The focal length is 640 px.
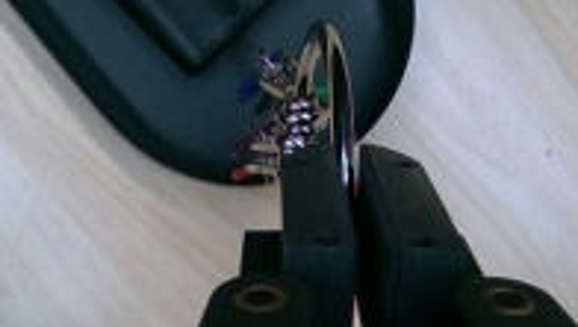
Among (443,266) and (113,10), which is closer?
(443,266)

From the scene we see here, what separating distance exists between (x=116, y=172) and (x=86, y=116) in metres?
0.03

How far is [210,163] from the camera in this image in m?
0.31

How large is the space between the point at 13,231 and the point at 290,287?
26.5 centimetres

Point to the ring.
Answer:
(337,89)

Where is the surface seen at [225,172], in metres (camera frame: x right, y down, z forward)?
(-0.030, 0.004, 0.308)

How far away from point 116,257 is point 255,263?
9.22 inches

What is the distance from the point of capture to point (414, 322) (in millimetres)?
80

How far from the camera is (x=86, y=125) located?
0.31 m

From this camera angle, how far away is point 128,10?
293 millimetres

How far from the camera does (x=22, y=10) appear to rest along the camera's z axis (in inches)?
11.63

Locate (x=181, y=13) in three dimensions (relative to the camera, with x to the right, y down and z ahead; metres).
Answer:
(-0.049, -0.069, 0.294)

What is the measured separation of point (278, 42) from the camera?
30.9 centimetres

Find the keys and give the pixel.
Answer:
(275, 113)

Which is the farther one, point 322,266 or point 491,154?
point 491,154

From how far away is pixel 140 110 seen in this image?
30.6cm

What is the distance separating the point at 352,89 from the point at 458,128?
0.06 m

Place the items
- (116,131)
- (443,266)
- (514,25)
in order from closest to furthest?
(443,266) < (116,131) < (514,25)

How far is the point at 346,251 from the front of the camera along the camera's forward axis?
0.08 m
